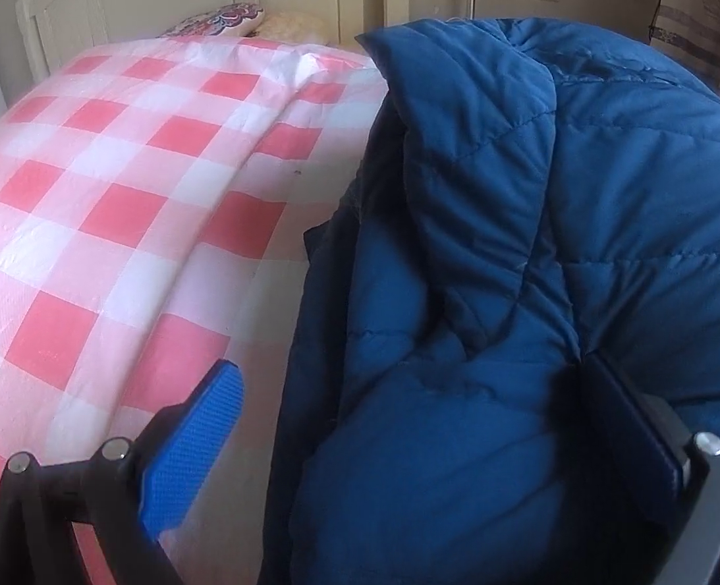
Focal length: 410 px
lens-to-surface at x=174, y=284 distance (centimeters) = 23.0
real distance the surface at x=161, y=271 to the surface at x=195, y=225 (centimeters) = 4.6
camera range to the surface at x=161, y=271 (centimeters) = 23.3
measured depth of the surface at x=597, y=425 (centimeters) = 8.9
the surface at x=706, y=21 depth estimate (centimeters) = 50.1
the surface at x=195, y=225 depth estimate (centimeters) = 26.3
